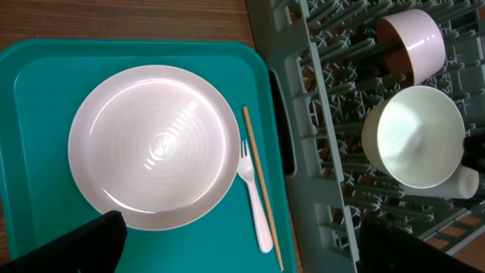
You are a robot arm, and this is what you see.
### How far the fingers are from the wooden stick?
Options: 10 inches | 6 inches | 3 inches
10 inches

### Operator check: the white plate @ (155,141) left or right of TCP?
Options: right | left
left

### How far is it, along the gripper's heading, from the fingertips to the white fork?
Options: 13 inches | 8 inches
8 inches

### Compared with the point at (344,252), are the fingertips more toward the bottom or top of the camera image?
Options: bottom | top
top

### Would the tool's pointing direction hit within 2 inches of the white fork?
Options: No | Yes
No

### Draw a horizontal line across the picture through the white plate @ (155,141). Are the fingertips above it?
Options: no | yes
no

